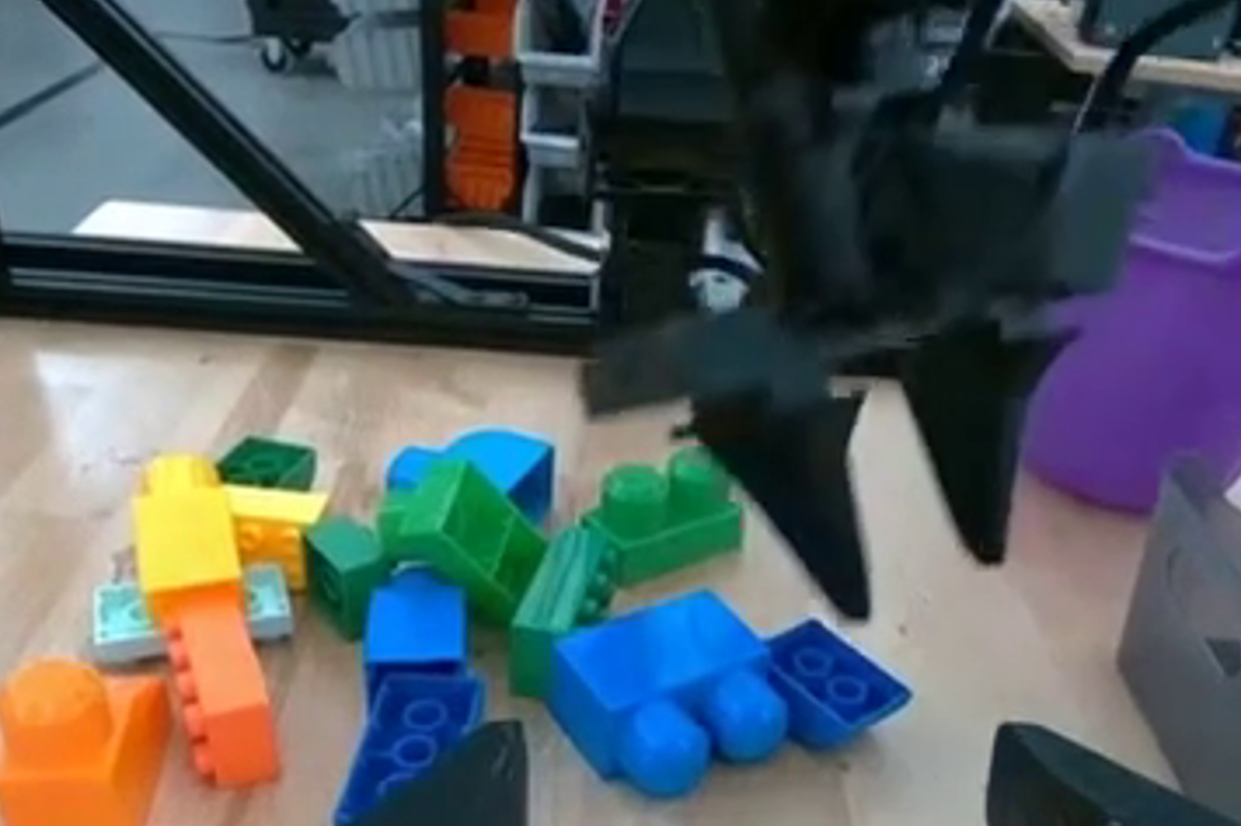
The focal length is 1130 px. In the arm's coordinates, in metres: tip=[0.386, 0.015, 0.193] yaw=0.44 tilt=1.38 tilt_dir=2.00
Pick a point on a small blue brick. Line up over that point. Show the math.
Small blue brick: at (420, 608)
Where the gripper would land: below the picture
Offset right in the picture ≈ -0.081 m
Offset up in the picture ≈ 0.228 m
Picture right, in the arm's axes = (cos(yaw), sin(yaw)) = (cos(0.44), sin(0.44)) = (0.905, 0.426)
Picture up, in the arm's axes = (-sin(yaw), cos(yaw)) = (-0.426, 0.905)
Move = offset right × picture right + offset up × picture up = -0.081 × (0.905, 0.426) + 0.228 × (-0.426, 0.905) = (-0.170, 0.172) m
Goal = tip + move = (0.386, 0.015) + (-0.170, 0.172) = (0.216, 0.187) m
Distance to move = √((-0.170)² + 0.172²) = 0.242 m
Lined up to begin with (within 0.02 m)? 0.242 ≥ 0.02, so no
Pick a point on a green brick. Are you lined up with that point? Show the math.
Green brick: at (667, 514)
Where the gripper would land: below the picture
Offset right in the picture ≈ 0.001 m
Offset up in the picture ≈ 0.307 m
Picture right, in the arm's axes = (cos(yaw), sin(yaw)) = (cos(0.44), sin(0.44)) = (0.905, 0.426)
Picture up, in the arm's axes = (-sin(yaw), cos(yaw)) = (-0.426, 0.905)
Move = offset right × picture right + offset up × picture up = 0.001 × (0.905, 0.426) + 0.307 × (-0.426, 0.905) = (-0.130, 0.278) m
Goal = tip + move = (0.386, 0.015) + (-0.130, 0.278) = (0.256, 0.293) m
Distance to move = √((-0.130)² + 0.278²) = 0.307 m
Lined up (within 0.02 m)? 0.307 ≥ 0.02, so no
